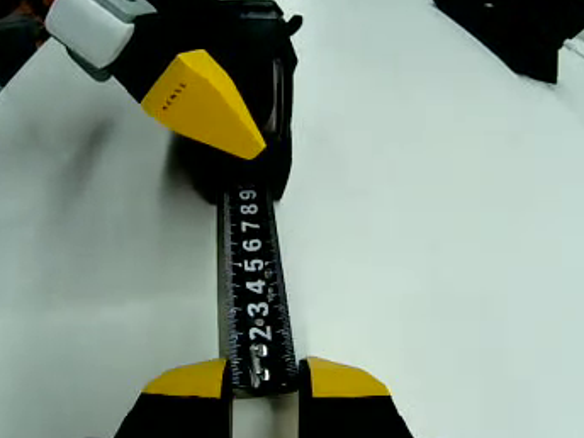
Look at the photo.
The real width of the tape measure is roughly 23 millimeters.
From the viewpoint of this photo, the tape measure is 118 millimeters away.
